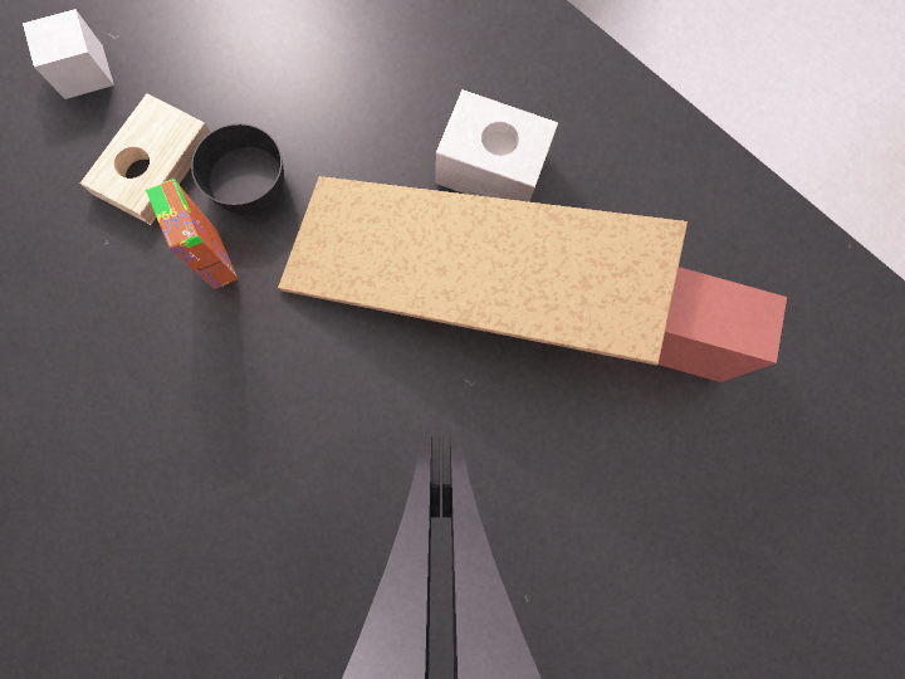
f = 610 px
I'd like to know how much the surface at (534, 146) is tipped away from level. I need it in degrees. 0
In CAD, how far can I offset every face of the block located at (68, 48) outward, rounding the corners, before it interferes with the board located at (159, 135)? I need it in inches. 1.5
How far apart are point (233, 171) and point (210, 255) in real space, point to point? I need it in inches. 3.6
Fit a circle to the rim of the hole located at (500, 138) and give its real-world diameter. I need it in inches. 1.0
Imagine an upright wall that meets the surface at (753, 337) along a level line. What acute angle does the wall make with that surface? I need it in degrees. 90
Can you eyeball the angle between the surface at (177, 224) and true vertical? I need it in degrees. 90
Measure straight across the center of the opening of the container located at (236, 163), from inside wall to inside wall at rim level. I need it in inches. 2.3
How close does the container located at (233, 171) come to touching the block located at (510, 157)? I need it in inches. 4.1
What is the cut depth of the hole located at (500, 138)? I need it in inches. 0.5
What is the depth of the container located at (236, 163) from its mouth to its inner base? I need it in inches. 0.9
